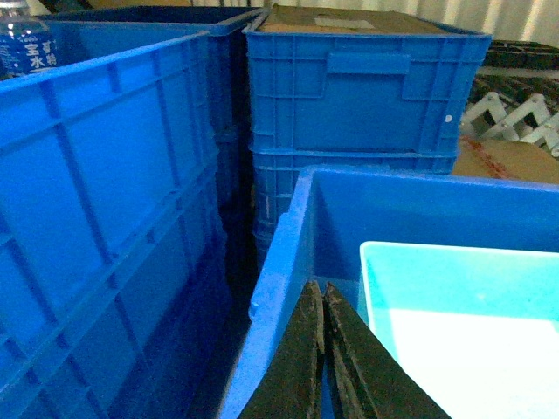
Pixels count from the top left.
Need the closer of the point at column 24, row 38 and the surface at column 370, row 400 to the camera. Return JSON.
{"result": "surface at column 370, row 400"}

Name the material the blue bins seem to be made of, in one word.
Plastic

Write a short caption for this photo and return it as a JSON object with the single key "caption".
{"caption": "A dark gripper in front of several blue bins"}

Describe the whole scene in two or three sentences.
Several blue bins or crates fill most of the view, with one tall blue side on the left and others in the middle and background. The open blue bin at the right holds a pale, whitish-turquoise surface or container. Dark, pointed gripper fingers reach up from the bottom of the photo.

How much is the distance from the point at column 24, row 38 to the surface at column 40, row 149? Give it in mm. Roughly is fine. Return JSON.
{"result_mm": 309}

